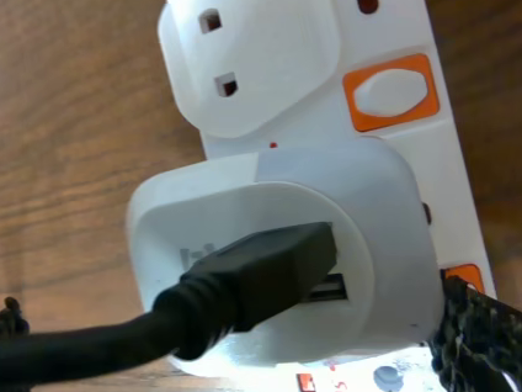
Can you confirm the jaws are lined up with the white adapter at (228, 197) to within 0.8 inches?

no

